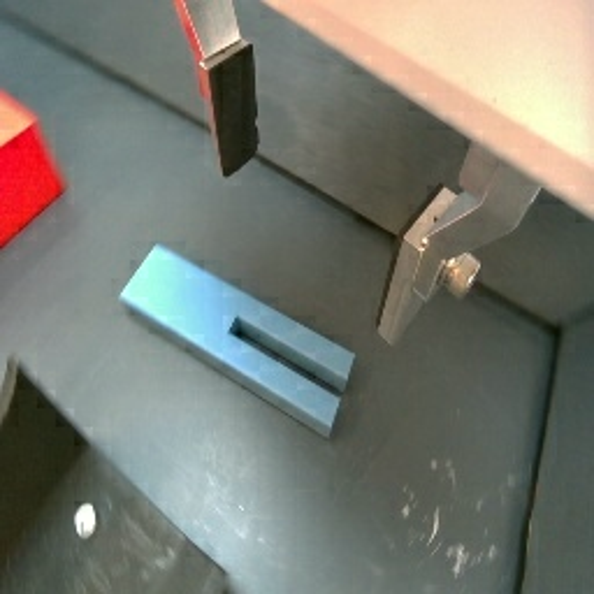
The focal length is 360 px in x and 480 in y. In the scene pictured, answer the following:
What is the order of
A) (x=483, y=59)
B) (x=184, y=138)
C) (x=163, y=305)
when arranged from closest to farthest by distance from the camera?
1. (x=483, y=59)
2. (x=163, y=305)
3. (x=184, y=138)

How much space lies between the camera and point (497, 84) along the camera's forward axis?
0.199 feet

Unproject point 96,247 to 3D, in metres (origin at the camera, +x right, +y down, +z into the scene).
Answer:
(-0.148, -0.029, 0.274)

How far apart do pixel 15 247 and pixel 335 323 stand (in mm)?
245

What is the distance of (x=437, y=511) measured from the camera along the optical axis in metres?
0.196

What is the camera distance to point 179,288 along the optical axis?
0.239 m

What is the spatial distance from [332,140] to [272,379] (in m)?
0.156

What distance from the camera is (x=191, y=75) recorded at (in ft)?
1.098

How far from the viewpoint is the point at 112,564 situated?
0.175 m

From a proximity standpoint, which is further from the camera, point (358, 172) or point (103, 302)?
point (358, 172)

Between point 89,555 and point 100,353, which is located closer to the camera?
point 89,555

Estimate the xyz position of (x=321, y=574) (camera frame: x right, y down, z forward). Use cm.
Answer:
(1.6, 10.5, 18.1)

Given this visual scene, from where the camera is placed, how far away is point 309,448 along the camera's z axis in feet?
0.688

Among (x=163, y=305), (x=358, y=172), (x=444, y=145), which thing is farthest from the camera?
(x=358, y=172)

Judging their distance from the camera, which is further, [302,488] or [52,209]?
[52,209]

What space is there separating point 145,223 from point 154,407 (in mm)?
120

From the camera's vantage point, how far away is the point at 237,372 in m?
0.216

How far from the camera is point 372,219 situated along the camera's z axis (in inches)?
11.06

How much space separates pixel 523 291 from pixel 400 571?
0.162 m

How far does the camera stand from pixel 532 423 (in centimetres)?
21.9

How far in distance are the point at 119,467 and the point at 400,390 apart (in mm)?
169

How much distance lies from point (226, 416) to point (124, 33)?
319mm

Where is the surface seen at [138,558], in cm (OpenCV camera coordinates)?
(-7.5, 9.7, 17.7)
